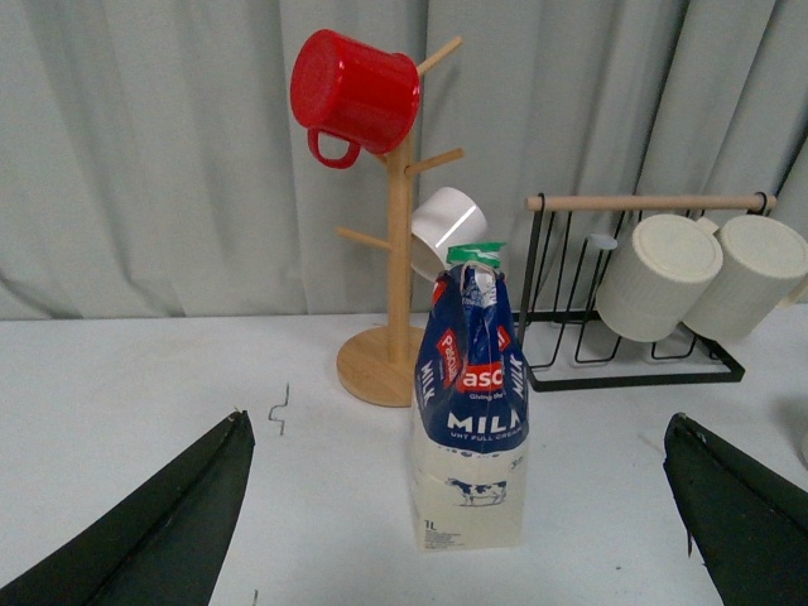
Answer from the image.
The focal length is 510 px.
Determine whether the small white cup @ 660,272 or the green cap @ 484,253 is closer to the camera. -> The green cap
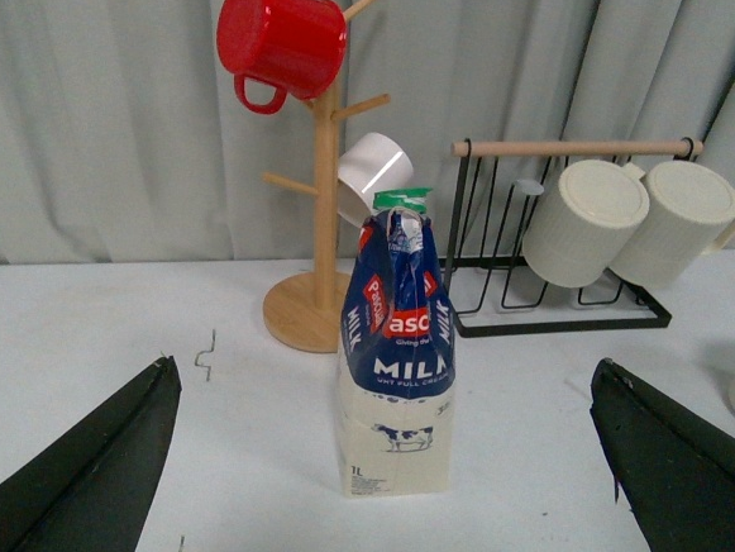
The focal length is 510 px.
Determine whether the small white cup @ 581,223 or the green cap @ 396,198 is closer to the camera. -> The green cap
